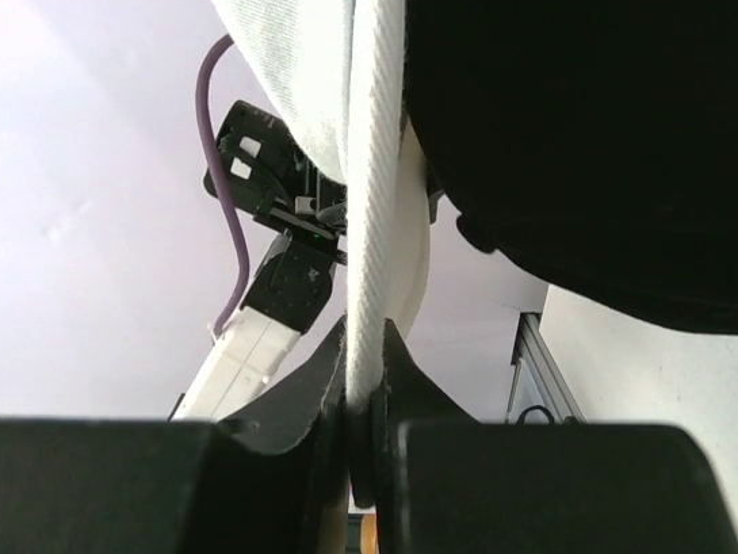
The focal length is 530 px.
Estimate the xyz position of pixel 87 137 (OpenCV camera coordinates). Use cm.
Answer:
(-38.6, -19.2, 73.7)

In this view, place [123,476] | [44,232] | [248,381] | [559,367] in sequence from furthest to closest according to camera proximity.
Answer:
[44,232], [559,367], [248,381], [123,476]

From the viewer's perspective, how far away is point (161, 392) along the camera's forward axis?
916 mm

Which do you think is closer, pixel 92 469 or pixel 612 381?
pixel 92 469

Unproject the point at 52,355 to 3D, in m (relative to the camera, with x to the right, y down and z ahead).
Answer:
(-0.521, 0.129, 0.890)

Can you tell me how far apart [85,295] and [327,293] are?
593 mm

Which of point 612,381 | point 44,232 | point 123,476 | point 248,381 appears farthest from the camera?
point 44,232

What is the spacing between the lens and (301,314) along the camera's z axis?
0.425 meters

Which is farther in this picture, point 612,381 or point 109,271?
point 109,271

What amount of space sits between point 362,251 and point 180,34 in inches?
26.79

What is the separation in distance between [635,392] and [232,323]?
0.378 metres

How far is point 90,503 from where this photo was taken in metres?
0.032

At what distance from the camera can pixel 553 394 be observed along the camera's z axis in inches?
27.61

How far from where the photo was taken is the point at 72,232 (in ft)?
2.628

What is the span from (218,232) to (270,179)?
0.438 metres

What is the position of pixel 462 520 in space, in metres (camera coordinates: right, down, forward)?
(0.005, 0.014, 0.031)

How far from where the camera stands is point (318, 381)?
9.7cm

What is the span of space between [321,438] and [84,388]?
98.3cm

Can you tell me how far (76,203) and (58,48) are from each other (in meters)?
0.212

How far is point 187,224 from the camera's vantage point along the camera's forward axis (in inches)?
31.00

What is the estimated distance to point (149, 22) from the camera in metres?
0.660

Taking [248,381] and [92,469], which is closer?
[92,469]

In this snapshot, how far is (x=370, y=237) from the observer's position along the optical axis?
3.87 inches
